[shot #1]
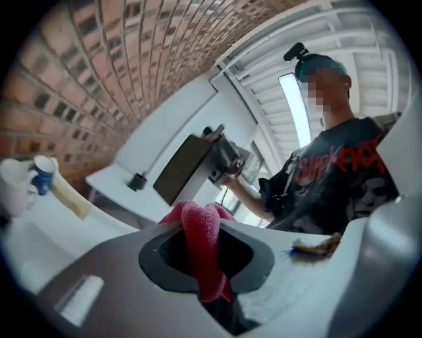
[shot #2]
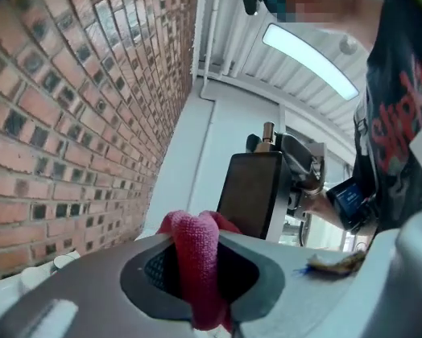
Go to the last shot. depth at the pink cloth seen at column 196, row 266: 69 mm
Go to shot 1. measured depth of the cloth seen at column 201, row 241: 68 mm
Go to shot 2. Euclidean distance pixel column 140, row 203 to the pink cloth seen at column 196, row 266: 1003 mm
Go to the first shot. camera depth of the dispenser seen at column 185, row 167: 178 mm
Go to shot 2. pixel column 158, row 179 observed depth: 1175 mm
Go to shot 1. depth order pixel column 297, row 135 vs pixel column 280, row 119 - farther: Pixel column 280, row 119
